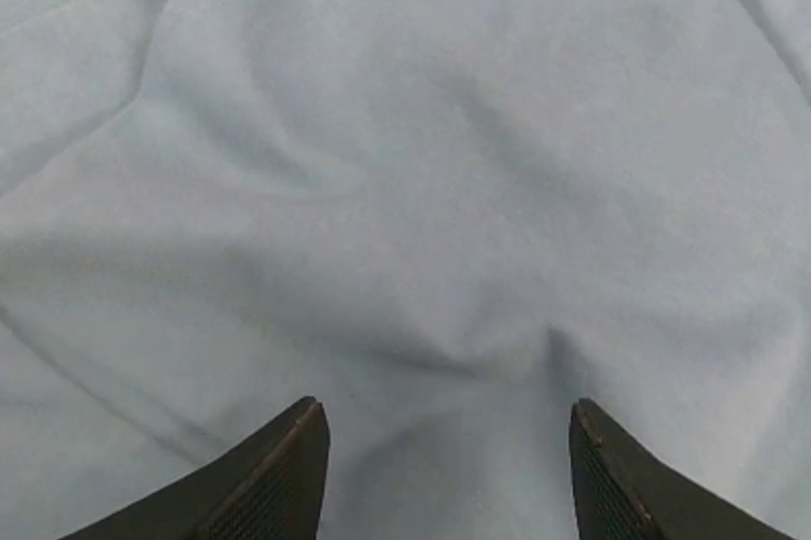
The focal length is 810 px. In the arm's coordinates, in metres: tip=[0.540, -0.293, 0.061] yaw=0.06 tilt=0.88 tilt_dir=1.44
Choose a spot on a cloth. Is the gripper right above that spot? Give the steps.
Cloth: at (711, 124)
Where the gripper would land: (416, 393)
Gap right in the image ≈ 0.073 m
Gap up in the image ≈ 0.064 m
Image right, in the arm's axes = (cos(yaw), sin(yaw)) = (cos(0.06), sin(0.06)) = (0.998, 0.060)
Image up, in the arm's axes = (-sin(yaw), cos(yaw)) = (-0.060, 0.998)
Move = gap right × image right + gap up × image up = 0.073 × (0.998, 0.060) + 0.064 × (-0.060, 0.998) = (0.069, 0.068) m
New position = tip + move = (0.540, -0.293) + (0.069, 0.068) = (0.609, -0.225) m
Length of the move = √(0.069² + 0.068²) = 0.097 m
Lined up (within 0.02 m)? 0.097 ≥ 0.02, so no
